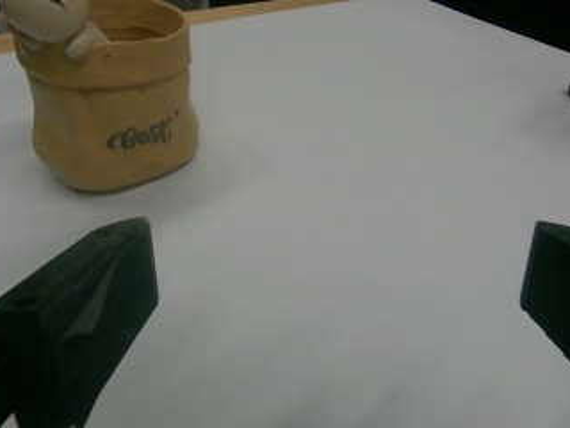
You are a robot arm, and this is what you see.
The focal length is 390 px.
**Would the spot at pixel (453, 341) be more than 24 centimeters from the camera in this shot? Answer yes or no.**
no

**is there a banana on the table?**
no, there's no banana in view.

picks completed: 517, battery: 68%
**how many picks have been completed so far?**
517 picks

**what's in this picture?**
a tan sack-shaped container with dark lettering and a pale figure at its rim sits on a white tabletop, with two dark gripper fingers in the foreground.

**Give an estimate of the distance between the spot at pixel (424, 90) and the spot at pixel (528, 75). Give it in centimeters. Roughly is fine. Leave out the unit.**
15

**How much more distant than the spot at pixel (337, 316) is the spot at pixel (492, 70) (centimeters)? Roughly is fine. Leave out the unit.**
23

